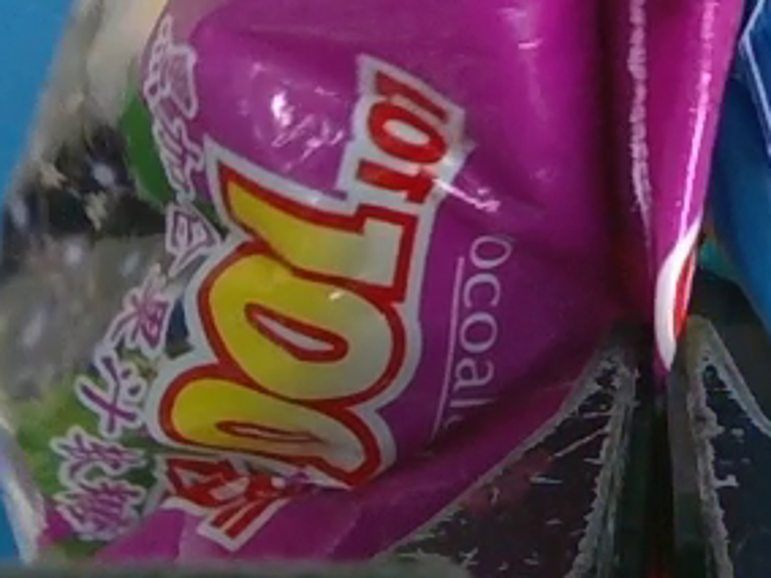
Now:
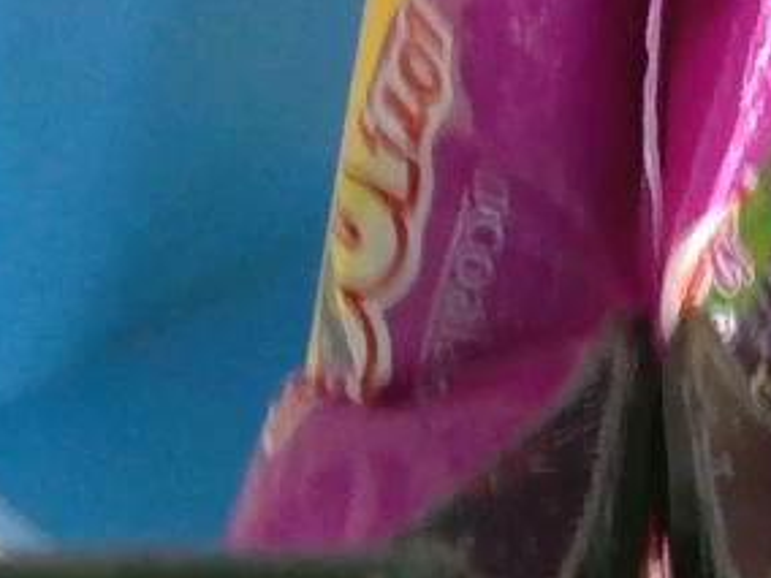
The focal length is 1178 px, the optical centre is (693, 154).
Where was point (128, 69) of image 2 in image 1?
[12, 169]
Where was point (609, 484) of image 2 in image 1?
on the gripper
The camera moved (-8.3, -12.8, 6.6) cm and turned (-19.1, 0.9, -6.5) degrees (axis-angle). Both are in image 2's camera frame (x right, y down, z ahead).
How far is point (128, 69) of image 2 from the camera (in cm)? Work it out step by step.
Same point in image 1: (12, 169)
Lens distortion: small
Without the rotation = (12, 169) rotated by (19.1, -0.9, 6.5) degrees = (-33, -325)
Disparity in y = -325 - 69 = -394 px
Pixels from centre = -325 - 154 = -479 px
Depth = (focal length * move down - pixels from centre * move ahead) / disparity = (1178 * (-12.8) - (-479) * 6.6) / (-394) = (-15078.4 - (-3161.4)) / (-394) = -11917 / (-394) = 30.2 cm
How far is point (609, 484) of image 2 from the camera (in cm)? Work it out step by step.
Same point in image 1: it moves with the camera, so can't triangulate
Estimated depth ≈ 8.7 cm
